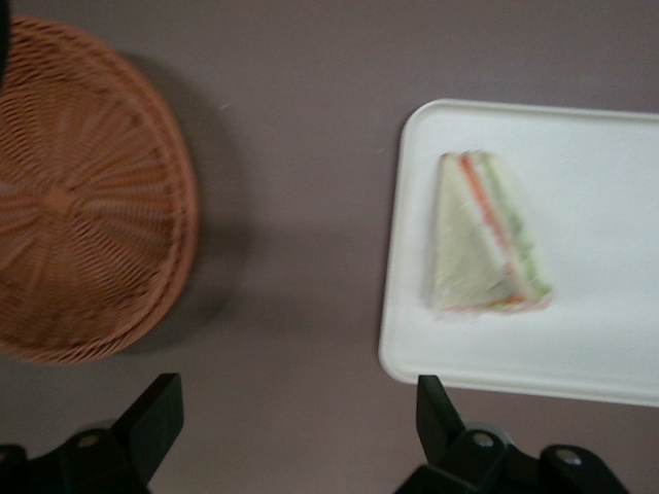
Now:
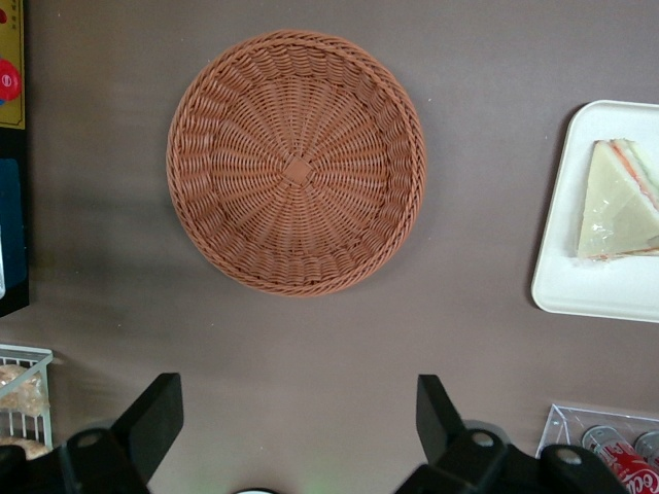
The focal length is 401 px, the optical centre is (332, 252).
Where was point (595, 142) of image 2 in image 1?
[443, 155]
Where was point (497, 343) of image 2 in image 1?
[348, 419]
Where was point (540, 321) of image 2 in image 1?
[400, 391]
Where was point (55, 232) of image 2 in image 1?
out of view
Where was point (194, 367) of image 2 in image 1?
out of view
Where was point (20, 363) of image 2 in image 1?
out of view
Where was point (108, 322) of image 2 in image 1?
out of view
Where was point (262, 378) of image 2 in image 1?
hidden
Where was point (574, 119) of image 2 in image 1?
[408, 126]
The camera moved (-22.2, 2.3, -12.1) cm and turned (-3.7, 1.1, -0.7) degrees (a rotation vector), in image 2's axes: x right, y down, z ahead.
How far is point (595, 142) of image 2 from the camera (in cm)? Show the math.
Same point in image 1: (443, 155)
Lens distortion: small
Without the rotation = (443, 155) rotated by (3.7, -1.1, 0.7) degrees = (438, 129)
Parallax in x = 438 - 595 = -157 px
Pixels from centre = 438 - 332 = 106 px
Depth = (focal length * move right - pixels from centre * move ahead) / parallax = (401 * (-22.2) - 106 * (-12.1)) / (-157) = (-8902.2 - (-1282.6)) / (-157) = -7619.6 / (-157) = 48.5 cm
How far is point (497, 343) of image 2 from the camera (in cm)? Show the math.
Same point in image 1: (348, 419)
Lens distortion: small
Without the rotation = (348, 419) rotated by (3.7, -1.1, 0.7) degrees = (338, 389)
Parallax in x = 338 - 497 = -159 px
Pixels from centre = 338 - 332 = 6 px
Depth = (focal length * move right - pixels from centre * move ahead) / parallax = (401 * (-22.2) - 6 * (-12.1)) / (-159) = (-8902.2 - (-72.6)) / (-159) = -8829.6 / (-159) = 55.5 cm
